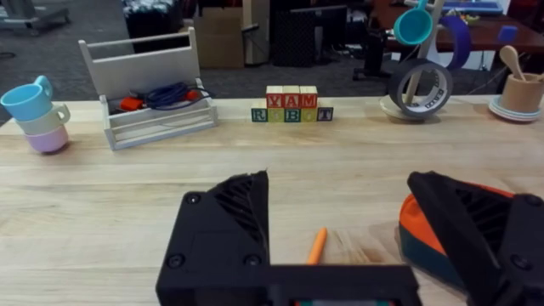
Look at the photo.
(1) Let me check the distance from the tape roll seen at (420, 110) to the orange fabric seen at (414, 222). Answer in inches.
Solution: 12 inches
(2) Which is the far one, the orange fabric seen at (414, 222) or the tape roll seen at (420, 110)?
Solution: The tape roll
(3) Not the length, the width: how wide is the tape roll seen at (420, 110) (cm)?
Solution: 10 centimetres
